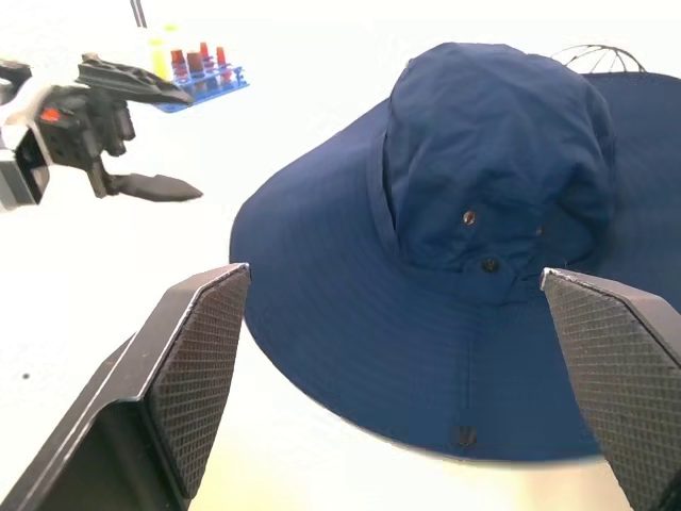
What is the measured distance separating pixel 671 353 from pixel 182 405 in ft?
0.252

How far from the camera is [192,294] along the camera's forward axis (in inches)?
3.05

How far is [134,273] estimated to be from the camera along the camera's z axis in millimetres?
497

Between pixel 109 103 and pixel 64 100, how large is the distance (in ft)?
0.098

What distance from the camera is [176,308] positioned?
0.243 ft

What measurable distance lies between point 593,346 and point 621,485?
0.025 metres

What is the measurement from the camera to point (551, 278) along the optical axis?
0.103 metres

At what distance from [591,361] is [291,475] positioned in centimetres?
29.6

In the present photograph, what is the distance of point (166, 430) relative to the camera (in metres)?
0.063

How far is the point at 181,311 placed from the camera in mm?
73

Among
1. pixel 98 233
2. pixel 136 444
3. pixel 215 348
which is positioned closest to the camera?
pixel 136 444

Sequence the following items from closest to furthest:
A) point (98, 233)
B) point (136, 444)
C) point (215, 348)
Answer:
1. point (136, 444)
2. point (215, 348)
3. point (98, 233)

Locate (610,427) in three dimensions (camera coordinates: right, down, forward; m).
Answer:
(0.052, 0.032, 0.078)

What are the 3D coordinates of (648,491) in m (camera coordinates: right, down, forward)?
(0.051, 0.038, 0.067)

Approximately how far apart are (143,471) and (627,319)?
84 mm

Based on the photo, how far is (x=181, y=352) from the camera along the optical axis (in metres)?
0.067

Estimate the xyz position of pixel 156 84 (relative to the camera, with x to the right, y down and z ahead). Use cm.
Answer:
(-14.2, -13.6, 33.3)

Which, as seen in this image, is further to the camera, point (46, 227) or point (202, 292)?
point (46, 227)

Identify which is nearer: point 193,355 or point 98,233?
point 193,355

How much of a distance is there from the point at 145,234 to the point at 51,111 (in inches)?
10.30

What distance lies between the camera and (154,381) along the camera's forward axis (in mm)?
61

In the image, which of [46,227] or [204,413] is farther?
[46,227]

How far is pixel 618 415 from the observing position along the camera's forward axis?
0.076m
